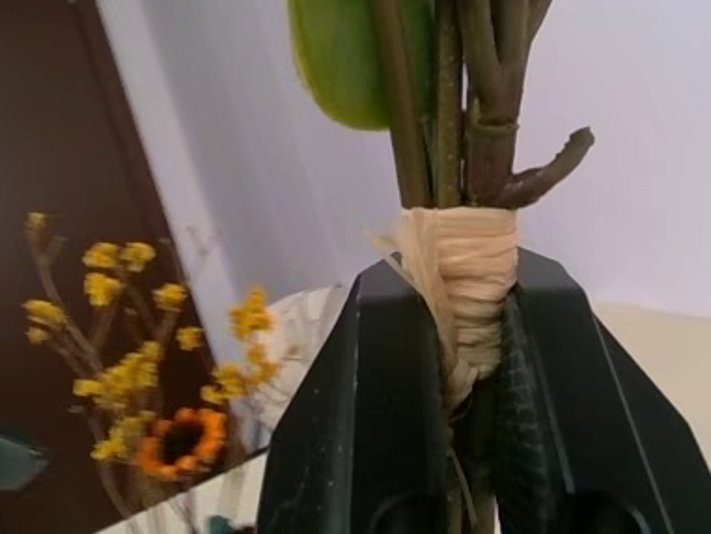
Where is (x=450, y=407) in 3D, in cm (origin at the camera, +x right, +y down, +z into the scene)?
(1.0, 1.5, 8.0)

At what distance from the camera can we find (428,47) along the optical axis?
7.4 centimetres

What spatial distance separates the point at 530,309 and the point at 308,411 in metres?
0.026

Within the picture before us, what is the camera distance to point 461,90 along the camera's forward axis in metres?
0.074

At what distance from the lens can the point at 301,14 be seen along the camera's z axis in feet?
0.243

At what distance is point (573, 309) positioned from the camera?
0.251ft

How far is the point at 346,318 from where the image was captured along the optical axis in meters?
0.075

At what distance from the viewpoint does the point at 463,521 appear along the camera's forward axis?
0.276 ft

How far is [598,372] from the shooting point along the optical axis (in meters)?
0.068

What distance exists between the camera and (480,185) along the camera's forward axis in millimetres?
78

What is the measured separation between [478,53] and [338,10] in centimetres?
1.5

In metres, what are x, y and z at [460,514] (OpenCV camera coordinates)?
(0.012, 0.028, 0.084)

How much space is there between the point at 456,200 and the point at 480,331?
1.4 cm

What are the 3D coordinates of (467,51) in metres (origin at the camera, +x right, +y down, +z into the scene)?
(0.011, -0.021, 0.072)

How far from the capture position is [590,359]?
0.229ft
